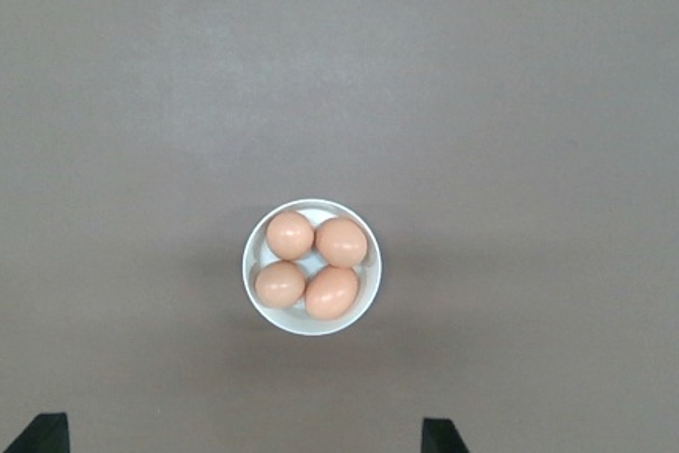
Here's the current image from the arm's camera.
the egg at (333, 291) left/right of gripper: Right
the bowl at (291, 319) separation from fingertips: 37cm
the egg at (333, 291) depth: 52cm
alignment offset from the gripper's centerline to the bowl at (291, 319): 2cm right and 8cm down
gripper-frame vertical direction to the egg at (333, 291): Down
